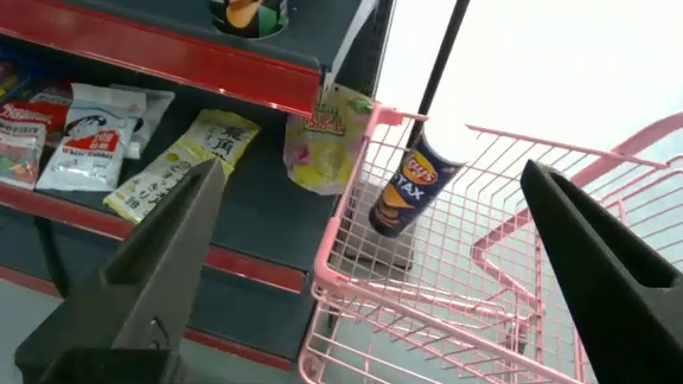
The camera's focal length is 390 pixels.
depth separation the spot at pixel (664,381) to the spot at pixel (627,57) ... 86.2 inches
lens-to-spot at pixel (211,350) distance ... 40.2 inches
camera depth of the spot at pixel (262,330) ... 37.9 inches
Euclidean the spot at pixel (48,364)–the spot at pixel (573,102) ... 90.0 inches
the spot at pixel (664,381) → the spot at pixel (585,242) length ... 1.2 inches
distance camera to the spot at pixel (48,364) ... 2.4 inches
estimated 3D distance, the spot at pixel (211,350) to the spot at pixel (627,57) ... 104.0 inches
